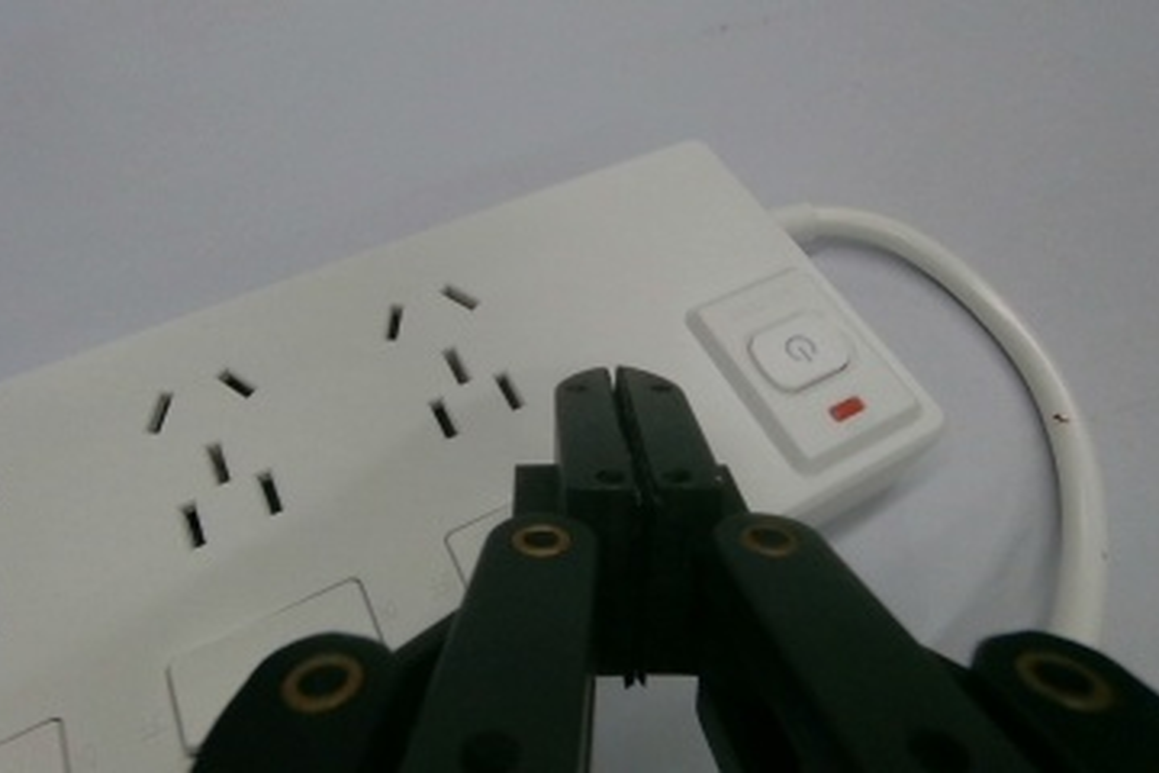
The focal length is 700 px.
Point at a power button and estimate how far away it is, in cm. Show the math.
Location: (800, 349)
Edge pixels: (786, 322), (816, 383)
Size in the image = sqrt((816 - 786)^2 + (383 - 322)^2) = 68 px
Physical size ≈ 1.3 cm
Depth = focal length * physical size / size in the image = 700 * 1.3 / 68 = 13.4 cm
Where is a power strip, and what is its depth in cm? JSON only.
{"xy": [217, 491], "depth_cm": 11.6}
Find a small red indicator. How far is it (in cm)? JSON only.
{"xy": [845, 410], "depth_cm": 12.5}
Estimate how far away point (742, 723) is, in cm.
6.8
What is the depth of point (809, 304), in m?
0.137
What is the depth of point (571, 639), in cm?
5.8
